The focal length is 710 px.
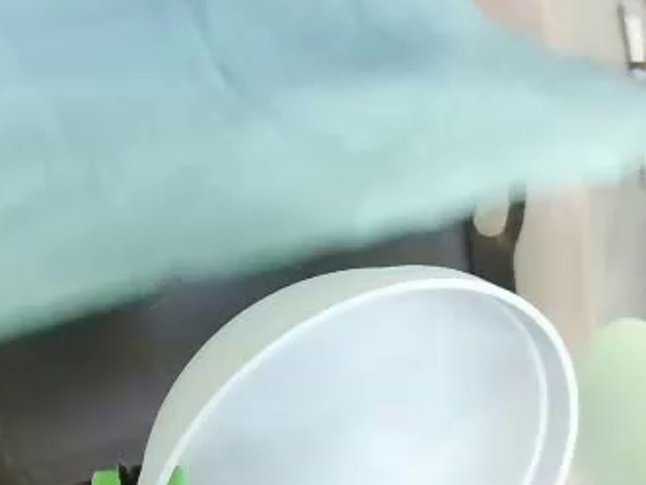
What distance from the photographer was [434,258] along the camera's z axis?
1.674 ft

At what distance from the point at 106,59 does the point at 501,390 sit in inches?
12.17

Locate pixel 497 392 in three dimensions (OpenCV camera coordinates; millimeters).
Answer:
(43, 36, 166)

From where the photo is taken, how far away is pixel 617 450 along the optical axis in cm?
21.2

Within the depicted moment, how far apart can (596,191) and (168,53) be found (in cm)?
164.4

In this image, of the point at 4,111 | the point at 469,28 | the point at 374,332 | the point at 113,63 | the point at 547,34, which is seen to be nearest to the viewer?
the point at 374,332

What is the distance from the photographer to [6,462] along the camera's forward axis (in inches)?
15.14

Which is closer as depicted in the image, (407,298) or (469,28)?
(407,298)

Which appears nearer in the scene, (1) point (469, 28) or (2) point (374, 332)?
(2) point (374, 332)

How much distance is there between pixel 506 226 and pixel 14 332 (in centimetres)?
35.5

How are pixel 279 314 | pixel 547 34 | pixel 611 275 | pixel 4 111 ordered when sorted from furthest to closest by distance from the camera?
pixel 611 275, pixel 547 34, pixel 4 111, pixel 279 314

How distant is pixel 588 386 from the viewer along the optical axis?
0.234 metres

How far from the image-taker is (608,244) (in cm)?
185.4

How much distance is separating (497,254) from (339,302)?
0.410 meters

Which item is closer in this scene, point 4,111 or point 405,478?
point 405,478

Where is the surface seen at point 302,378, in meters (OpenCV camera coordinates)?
(-0.004, 0.030, 0.156)

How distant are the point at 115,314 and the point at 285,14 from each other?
215 millimetres

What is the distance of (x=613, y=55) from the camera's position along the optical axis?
6.019ft

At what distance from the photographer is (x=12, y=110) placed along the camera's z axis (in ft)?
1.161

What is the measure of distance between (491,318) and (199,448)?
0.071m

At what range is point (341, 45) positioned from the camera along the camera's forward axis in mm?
447

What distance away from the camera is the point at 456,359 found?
0.163 metres

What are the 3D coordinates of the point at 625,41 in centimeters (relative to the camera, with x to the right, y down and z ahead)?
(88.3, -56.7, 185.9)
